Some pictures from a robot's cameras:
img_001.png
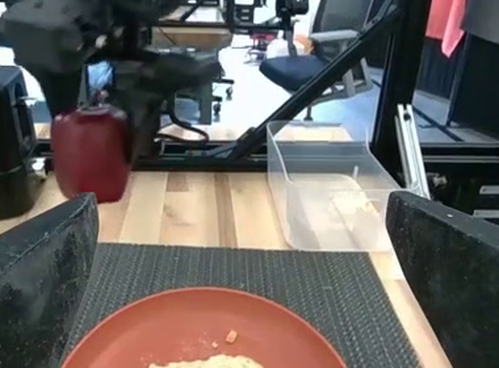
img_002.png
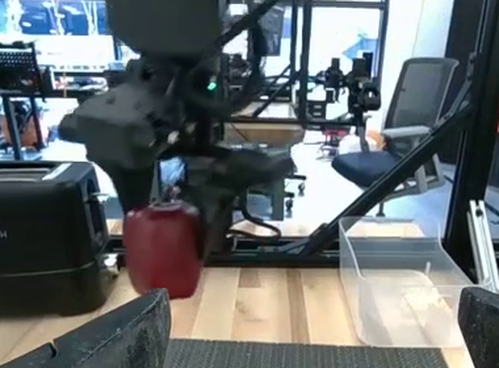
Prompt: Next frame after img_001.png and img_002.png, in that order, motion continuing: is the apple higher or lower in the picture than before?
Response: lower

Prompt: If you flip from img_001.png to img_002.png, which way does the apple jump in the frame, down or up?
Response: down

